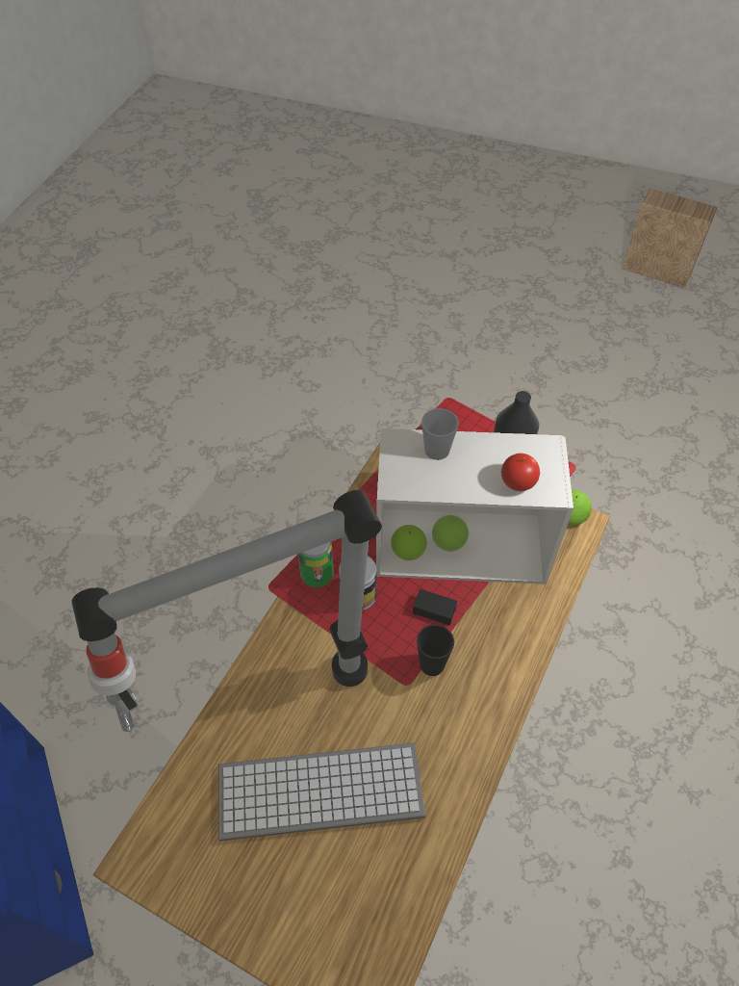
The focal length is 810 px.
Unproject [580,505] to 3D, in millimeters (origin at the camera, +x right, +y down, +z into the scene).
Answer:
(450, 28, 1734)

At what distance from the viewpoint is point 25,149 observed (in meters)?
3.68

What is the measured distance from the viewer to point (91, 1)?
12.545ft

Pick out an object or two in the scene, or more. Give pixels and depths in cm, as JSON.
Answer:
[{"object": "cup", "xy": [434, 646], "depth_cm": 158.3}, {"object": "keyboard", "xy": [318, 791], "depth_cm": 143.4}]

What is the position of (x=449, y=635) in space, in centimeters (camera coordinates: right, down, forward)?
(15.0, 26.6, 152.3)

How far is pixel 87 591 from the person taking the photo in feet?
3.82

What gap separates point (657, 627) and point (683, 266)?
64.18 inches

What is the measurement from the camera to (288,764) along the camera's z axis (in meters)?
1.46

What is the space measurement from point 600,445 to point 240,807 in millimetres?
1954

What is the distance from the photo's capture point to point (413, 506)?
5.868 feet

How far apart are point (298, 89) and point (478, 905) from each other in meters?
3.87

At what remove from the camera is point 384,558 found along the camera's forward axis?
1.73m

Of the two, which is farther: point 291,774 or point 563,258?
point 563,258

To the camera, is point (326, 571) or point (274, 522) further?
point (274, 522)

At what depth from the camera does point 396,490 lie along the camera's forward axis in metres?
1.50

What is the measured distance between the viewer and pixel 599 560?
2619 millimetres

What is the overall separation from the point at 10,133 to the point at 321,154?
1407mm

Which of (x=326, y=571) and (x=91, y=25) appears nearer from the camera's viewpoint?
(x=326, y=571)
